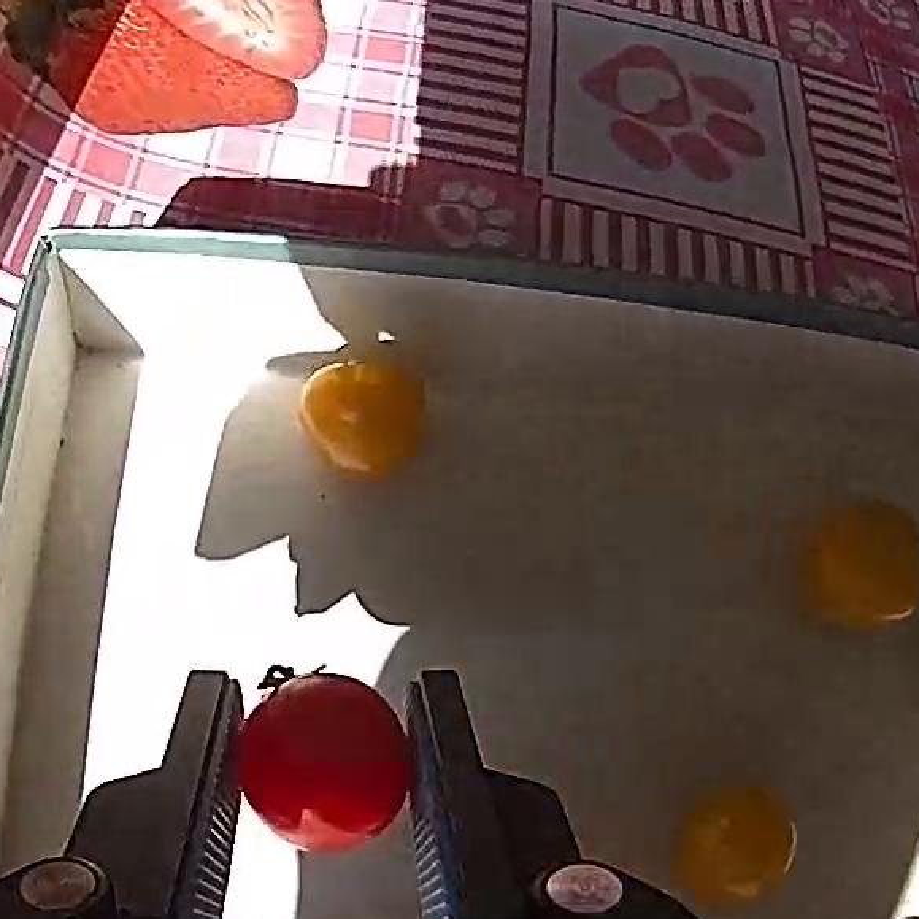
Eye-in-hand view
**Width of the small orange fruit at 354,407 please.**
0.8 in or so.

**Find the true width of the red cherry tomato at 318,751.**
That'd be about 0.9 in.

**Is it the small orange fruit at 354,407 or the red cherry tomato at 318,751 that's farther from the camera?**
The small orange fruit, I'd say.

**In three-dimensional space, how far apart are the red cherry tomato at 318,751 and the shallow white tray at 583,543?**
They're about 3.0 in apart.

